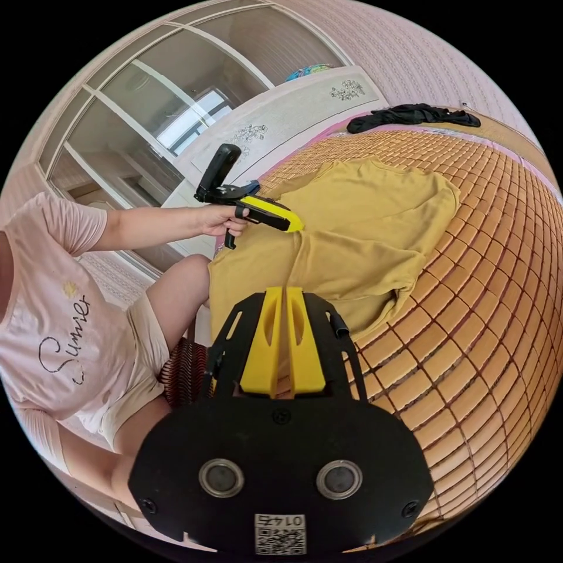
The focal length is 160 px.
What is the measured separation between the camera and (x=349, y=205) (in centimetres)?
31.9

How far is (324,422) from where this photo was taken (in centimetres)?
4.1

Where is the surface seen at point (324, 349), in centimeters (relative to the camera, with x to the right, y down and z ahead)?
(2.0, 2.9, 7.3)

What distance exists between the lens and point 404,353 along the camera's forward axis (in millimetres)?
138

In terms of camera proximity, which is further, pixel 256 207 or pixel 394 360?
pixel 256 207

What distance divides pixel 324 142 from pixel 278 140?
401mm

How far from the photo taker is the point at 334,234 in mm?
285

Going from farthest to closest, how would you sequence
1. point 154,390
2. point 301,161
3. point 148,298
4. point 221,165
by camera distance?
point 301,161
point 148,298
point 154,390
point 221,165

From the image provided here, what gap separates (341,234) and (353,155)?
450 mm

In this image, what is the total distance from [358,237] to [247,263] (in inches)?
10.72

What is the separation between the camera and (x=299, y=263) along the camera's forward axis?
0.302 meters

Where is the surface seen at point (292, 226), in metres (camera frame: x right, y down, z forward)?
(0.018, -0.117, 0.303)

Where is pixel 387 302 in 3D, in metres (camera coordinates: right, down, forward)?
(0.124, 0.018, 0.171)

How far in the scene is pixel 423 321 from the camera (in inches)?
5.52

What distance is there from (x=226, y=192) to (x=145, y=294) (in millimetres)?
461

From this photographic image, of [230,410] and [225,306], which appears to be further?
[225,306]

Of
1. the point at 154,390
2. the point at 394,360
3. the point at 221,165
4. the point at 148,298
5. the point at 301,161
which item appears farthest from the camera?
the point at 301,161

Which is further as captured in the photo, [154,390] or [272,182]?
[272,182]

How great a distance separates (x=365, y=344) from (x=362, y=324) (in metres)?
0.025

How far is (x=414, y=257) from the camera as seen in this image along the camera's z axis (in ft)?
0.591

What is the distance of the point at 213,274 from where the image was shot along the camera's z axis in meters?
0.525

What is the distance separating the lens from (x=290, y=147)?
3.376ft

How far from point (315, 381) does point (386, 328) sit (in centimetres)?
14.7
